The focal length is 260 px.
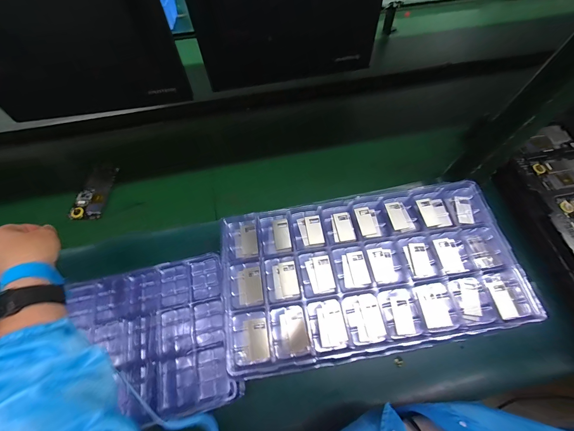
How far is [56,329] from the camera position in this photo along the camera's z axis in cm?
25.8

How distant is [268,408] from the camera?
378 millimetres

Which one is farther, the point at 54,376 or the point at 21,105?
the point at 21,105

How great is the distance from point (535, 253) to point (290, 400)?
468 mm

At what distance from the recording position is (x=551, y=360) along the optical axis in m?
0.394

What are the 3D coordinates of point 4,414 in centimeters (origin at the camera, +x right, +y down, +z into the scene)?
(-22.1, 15.5, 20.2)

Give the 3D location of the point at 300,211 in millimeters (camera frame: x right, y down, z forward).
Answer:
(20, -7, 390)

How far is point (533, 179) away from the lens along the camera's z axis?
0.476 metres

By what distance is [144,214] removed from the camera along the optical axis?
0.496 meters

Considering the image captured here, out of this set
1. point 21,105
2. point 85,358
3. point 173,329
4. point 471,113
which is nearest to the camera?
point 85,358

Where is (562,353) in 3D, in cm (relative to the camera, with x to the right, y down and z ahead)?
(41.5, 20.8, 39.0)

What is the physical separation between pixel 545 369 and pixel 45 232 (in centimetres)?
73.5

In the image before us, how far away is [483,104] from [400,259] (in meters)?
0.528

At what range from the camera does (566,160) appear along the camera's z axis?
50.8 cm

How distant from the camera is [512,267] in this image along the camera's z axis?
342 mm

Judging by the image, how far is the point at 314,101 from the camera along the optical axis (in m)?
0.684

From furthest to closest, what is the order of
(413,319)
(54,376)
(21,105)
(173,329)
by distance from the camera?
(21,105), (173,329), (413,319), (54,376)

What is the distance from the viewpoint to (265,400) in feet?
1.252

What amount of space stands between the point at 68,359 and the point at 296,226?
11.01 inches

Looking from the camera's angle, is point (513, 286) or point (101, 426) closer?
point (101, 426)

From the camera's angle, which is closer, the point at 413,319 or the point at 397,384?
the point at 413,319

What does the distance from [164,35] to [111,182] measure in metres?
0.304

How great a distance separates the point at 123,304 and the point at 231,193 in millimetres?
320
